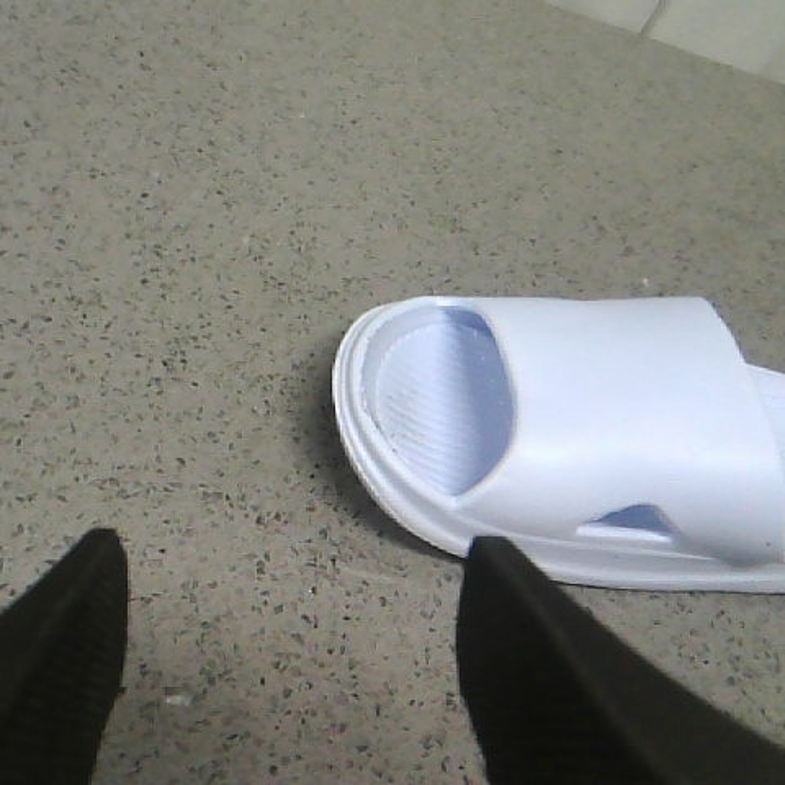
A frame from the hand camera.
[request] Find: distance between gripper tips and the slipper at pixel [604, 434]. [cm]
[reply] 14.5 cm
